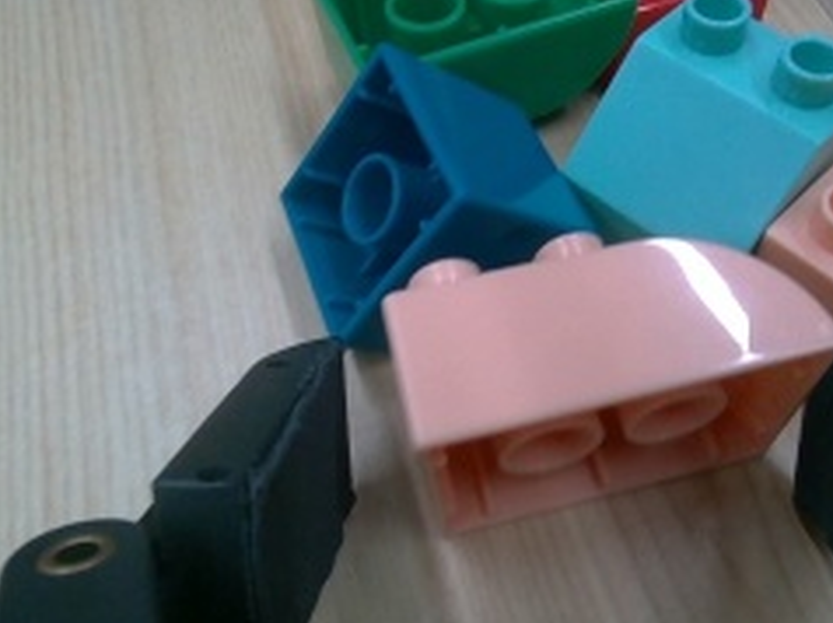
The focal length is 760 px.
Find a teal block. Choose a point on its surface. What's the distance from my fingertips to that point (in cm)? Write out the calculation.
Where the fingertips would meet: pixel (570, 377), depth ≈ 11.2 cm
Teal block: pixel (729, 113), depth ≈ 10.6 cm
Ahead = object depth − fingertip depth = 10.6 − 11.2 = -0.6 cm
Right of the fingertips ≈ 2.2 cm
Down from the fingertips ≈ -3.7 cm
Straight-line distance = √(ahead² + right² + down²) = √((-0.6)² + 2.2² + (-3.7)²) = 4.3 cm
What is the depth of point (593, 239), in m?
0.091
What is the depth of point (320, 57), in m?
0.153
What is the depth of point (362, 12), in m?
0.129
